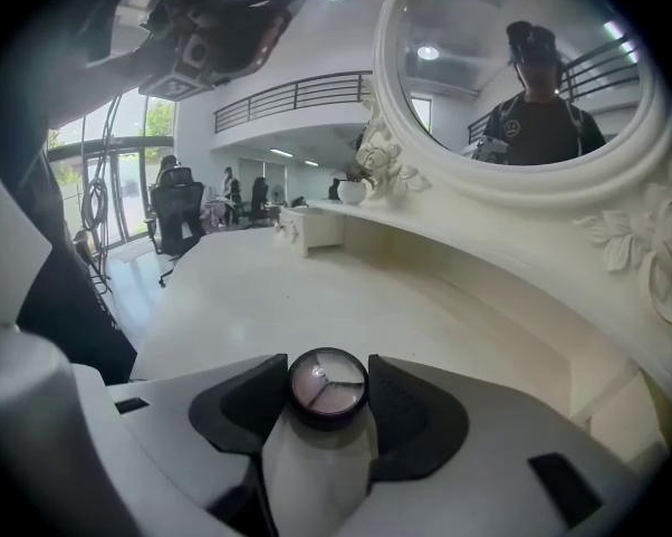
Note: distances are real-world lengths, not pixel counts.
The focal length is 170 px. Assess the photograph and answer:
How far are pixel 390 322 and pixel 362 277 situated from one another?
0.310 feet

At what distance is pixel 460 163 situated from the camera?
19.1 cm

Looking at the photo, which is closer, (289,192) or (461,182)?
(461,182)

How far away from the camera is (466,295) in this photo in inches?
8.23

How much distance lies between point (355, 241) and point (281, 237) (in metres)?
0.15

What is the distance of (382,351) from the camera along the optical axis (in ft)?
0.42

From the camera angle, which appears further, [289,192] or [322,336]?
[289,192]

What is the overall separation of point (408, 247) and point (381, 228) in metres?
0.07

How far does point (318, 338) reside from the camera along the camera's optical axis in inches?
5.38

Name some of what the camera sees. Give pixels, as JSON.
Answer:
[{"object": "vanity", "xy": [514, 76]}]

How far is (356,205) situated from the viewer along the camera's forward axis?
0.33 metres

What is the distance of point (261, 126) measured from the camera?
3266mm

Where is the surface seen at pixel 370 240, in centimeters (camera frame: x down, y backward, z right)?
(-5.6, -33.5, 6.9)

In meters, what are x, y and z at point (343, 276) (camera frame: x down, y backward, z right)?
(0.011, -0.243, 0.010)

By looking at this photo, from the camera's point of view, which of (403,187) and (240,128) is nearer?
(403,187)

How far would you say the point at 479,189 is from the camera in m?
0.18

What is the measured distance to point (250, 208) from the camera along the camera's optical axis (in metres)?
3.36

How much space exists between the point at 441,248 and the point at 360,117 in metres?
4.04
